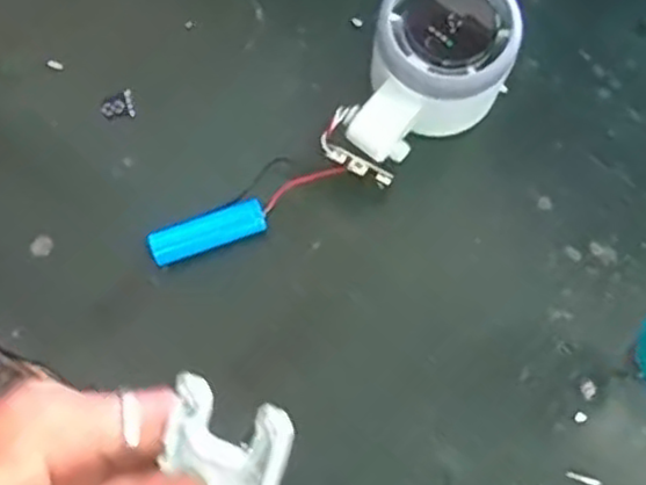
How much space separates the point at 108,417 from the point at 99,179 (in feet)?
0.426

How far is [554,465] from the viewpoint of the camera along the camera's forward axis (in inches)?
13.10

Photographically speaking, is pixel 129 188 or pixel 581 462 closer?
pixel 581 462

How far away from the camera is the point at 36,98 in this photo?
1.242 ft

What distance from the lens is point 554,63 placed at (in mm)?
387

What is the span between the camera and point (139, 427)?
0.276m

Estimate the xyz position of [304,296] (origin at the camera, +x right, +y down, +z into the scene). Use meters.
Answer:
(-0.008, 0.024, 0.359)

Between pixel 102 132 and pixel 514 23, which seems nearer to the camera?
pixel 514 23

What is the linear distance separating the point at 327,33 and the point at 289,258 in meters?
0.112

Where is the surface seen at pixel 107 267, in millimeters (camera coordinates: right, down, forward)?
(-95, 11, 360)

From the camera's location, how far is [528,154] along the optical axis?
1.231ft

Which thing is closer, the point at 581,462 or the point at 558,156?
the point at 581,462

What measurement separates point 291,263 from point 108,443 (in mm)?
120

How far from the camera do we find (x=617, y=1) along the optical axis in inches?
15.57

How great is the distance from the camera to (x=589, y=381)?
343 millimetres

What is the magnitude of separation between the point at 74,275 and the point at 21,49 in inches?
4.47

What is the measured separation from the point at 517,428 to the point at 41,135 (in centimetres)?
24.8

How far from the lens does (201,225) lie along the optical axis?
0.351 meters

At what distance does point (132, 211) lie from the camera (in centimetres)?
36.5

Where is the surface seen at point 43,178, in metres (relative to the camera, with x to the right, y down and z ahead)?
(-0.125, -0.029, 0.366)

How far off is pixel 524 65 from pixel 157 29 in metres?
0.175
